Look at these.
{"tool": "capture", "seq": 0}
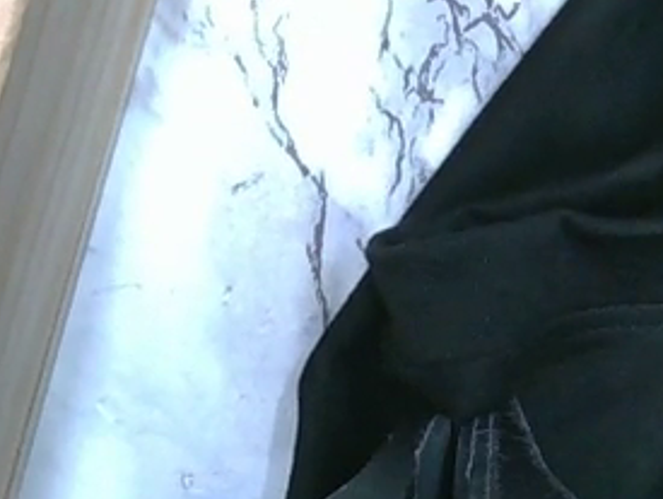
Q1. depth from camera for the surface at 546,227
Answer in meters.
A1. around 0.139 meters

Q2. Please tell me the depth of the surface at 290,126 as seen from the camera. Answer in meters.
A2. around 0.162 meters

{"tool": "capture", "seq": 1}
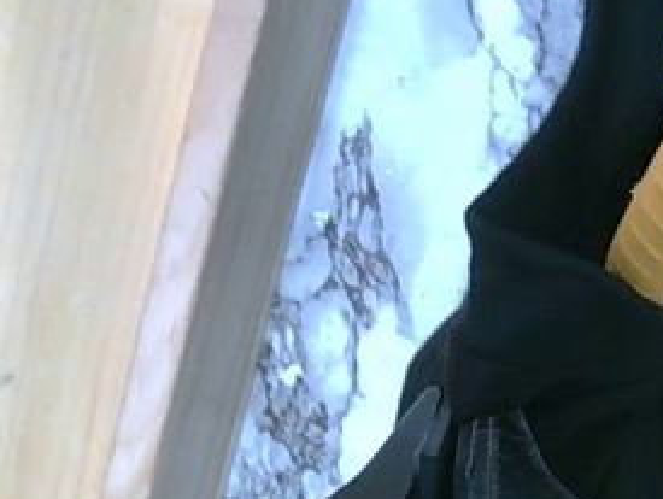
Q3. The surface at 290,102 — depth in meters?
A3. around 0.305 meters

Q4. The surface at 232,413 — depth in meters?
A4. around 0.337 meters

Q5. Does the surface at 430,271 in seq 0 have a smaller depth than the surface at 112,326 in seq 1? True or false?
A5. true

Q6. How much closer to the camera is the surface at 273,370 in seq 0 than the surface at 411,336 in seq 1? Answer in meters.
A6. 0.160 meters

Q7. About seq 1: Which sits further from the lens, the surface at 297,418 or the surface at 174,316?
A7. the surface at 297,418

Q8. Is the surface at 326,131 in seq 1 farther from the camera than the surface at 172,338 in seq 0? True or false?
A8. true

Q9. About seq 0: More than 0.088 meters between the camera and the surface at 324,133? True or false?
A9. true

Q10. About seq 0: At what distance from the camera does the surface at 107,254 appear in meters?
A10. around 0.161 meters

